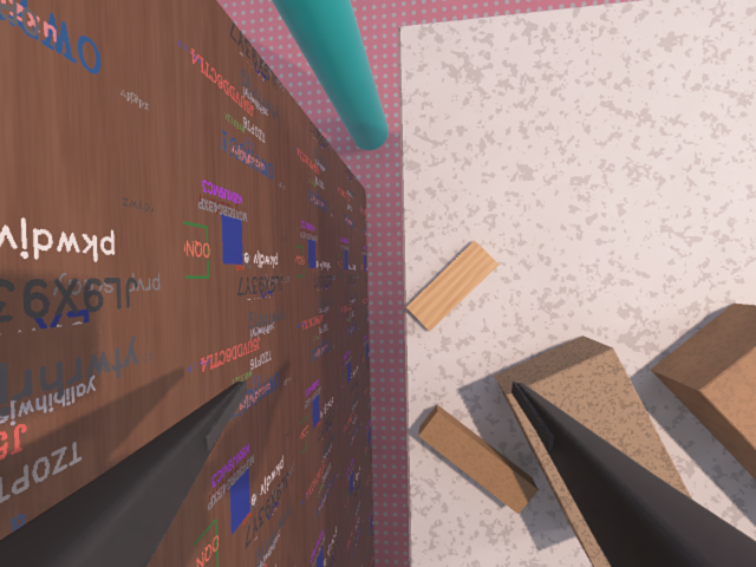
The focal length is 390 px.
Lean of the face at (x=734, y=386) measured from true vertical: 90 deg
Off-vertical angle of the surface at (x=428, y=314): 90 deg
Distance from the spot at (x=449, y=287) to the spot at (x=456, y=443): 5 inches
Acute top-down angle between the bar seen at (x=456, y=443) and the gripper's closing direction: 36 deg
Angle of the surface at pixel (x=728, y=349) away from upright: 0 deg
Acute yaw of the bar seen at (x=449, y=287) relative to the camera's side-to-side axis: 45 deg
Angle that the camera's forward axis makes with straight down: 8 deg
